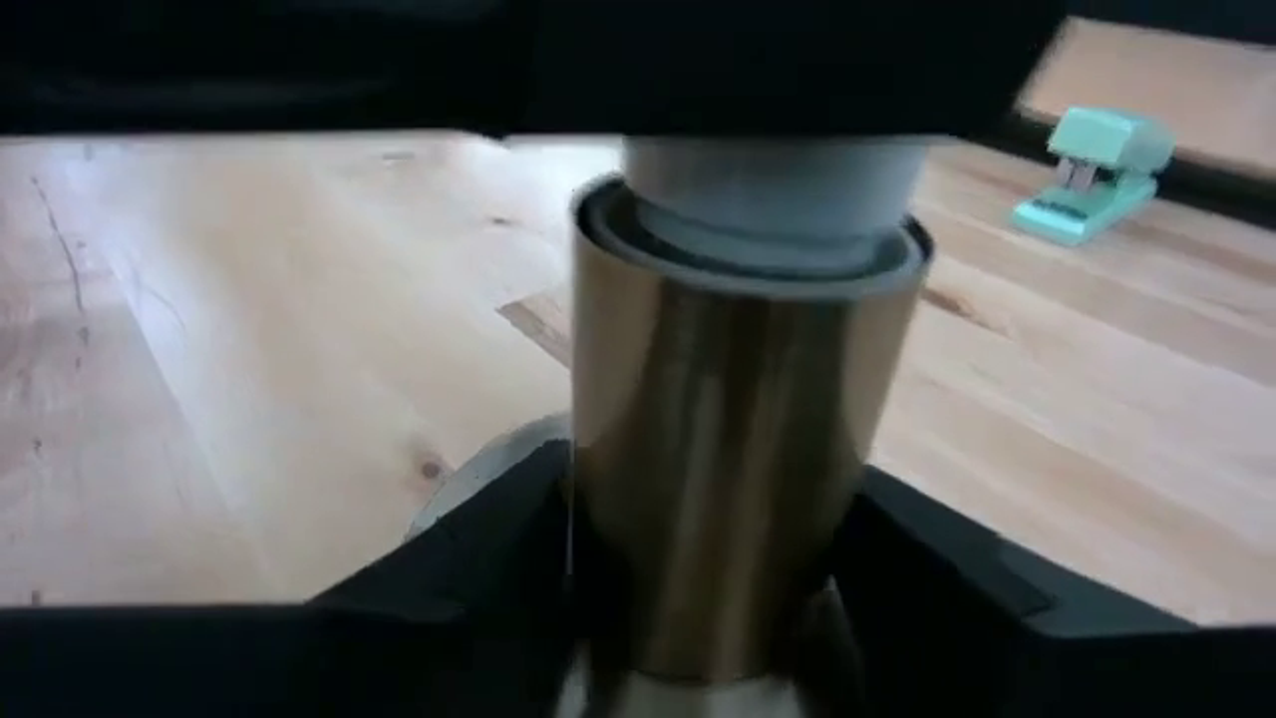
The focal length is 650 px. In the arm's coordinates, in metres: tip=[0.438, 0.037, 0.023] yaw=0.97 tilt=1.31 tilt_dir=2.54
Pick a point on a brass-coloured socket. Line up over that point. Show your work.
Brass-coloured socket: at (720, 459)
Where the gripper would land: (692, 599)
Error right in the picture ≈ -0.002 m
Error up in the picture ≈ -0.027 m (as if seen from straight overhead; perspective puts the point's pixel above the landing spot)
Picture right, in the arm's axes = (cos(yaw), sin(yaw)) = (cos(0.97), sin(0.97)) = (0.565, 0.825)
Picture up, in the arm's axes = (-sin(yaw), cos(yaw)) = (-0.825, 0.565)
Move = error right · picture right + error up · picture up = -0.002 · (0.565, 0.825) + (-0.027) · (-0.825, 0.565) = (0.021, -0.017) m
Goal = tip + move = (0.438, 0.037) + (0.021, -0.017) = (0.459, 0.020) m
Distance to move = √(0.021² + (-0.017)²) = 0.027 m
Lined up to begin with (within 0.02 m)? 0.027 ≥ 0.02, so no
